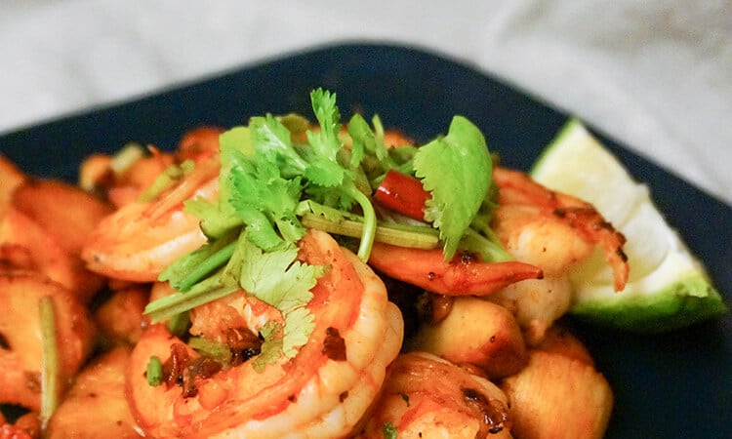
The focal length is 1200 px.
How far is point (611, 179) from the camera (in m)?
0.324
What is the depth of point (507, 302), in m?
0.269
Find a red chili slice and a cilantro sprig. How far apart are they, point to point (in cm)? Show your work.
Red chili slice: at (402, 194), depth ~ 25.8 cm
Cilantro sprig: at (327, 200), depth ~ 25.3 cm
Gap across the image ~ 1.6 cm
Depth gap = 25.8 - 25.3 = 0.5 cm
Total distance = sqrt(gap across the image**2 + depth gap**2) = sqrt(1.6**2 + 0.5**2) = 1.7 cm
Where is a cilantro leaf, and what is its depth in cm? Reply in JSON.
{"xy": [454, 179], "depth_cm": 25.4}
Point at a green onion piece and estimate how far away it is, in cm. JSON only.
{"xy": [381, 231], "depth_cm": 25.4}
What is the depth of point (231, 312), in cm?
25.2
